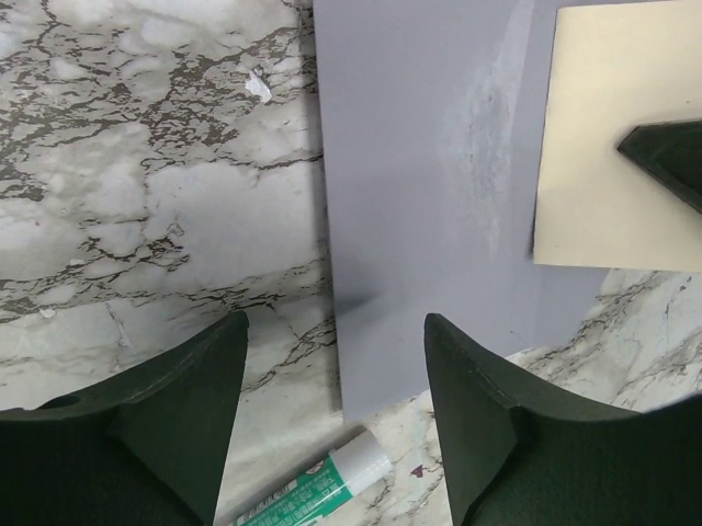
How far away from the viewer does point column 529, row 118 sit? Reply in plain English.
The camera sees point column 529, row 118 at a depth of 6.9 in.
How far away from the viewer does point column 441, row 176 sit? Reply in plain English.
The camera sees point column 441, row 176 at a depth of 6.6 in.
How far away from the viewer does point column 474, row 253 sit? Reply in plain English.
The camera sees point column 474, row 253 at a depth of 7.4 in.
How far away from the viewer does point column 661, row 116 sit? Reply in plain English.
The camera sees point column 661, row 116 at a depth of 6.7 in.
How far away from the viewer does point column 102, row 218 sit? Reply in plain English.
The camera sees point column 102, row 218 at a depth of 4.9 in.
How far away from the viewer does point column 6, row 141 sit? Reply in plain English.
The camera sees point column 6, row 141 at a depth of 4.3 in.
